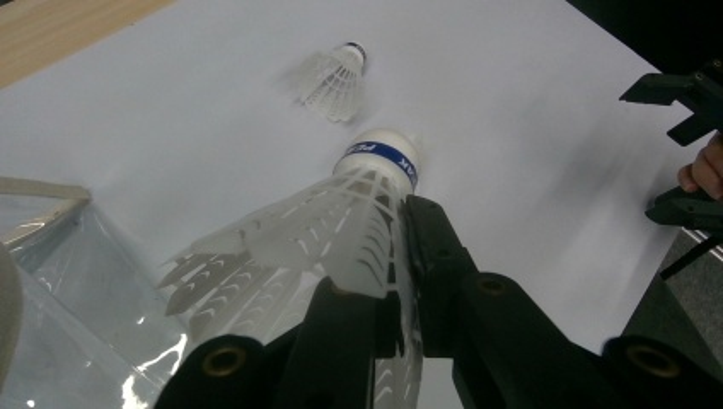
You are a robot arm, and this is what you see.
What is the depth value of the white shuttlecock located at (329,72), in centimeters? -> Roughly 34.6 centimeters.
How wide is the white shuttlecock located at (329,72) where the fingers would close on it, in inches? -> It measures about 2.3 inches.
